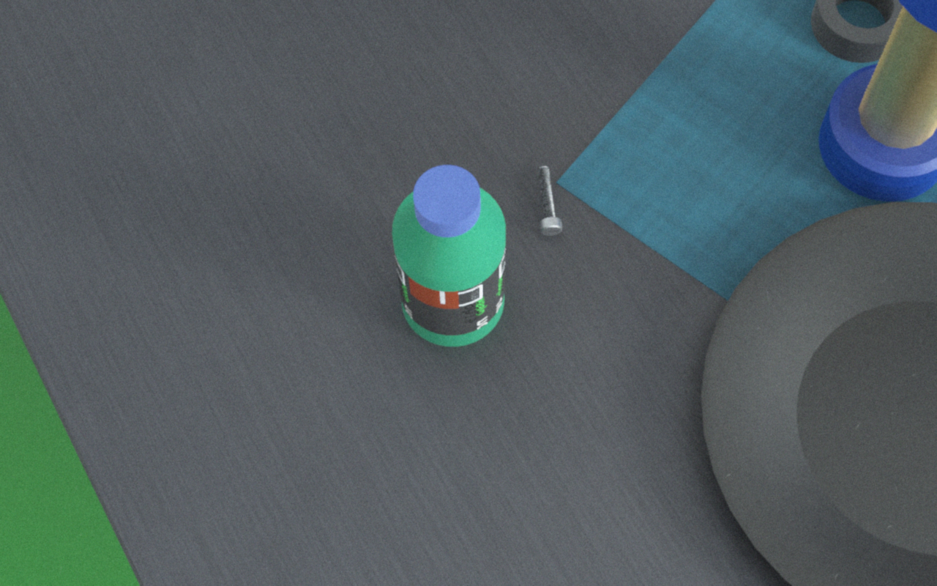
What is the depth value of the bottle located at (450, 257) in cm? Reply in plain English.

Along the camera's viewing axis, the bottle located at (450, 257) is 66cm out.

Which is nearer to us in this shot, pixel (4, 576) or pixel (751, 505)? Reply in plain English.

In the depth comparison of pixel (4, 576) and pixel (751, 505), the closer one is pixel (751, 505).

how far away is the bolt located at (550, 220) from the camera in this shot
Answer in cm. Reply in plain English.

The range from the camera to the bolt located at (550, 220) is 76cm.

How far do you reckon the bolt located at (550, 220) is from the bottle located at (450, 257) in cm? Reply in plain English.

The distance separating the bolt located at (550, 220) and the bottle located at (450, 257) is roughly 11cm.

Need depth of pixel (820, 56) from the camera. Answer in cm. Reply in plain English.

The estimated depth of pixel (820, 56) from the camera is 81cm.

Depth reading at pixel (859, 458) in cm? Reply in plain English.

In this image, the depth of pixel (859, 458) is roughly 71cm.

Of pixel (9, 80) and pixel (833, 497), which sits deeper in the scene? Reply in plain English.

Of the pair pixel (9, 80) and pixel (833, 497), the one farther out is pixel (9, 80).

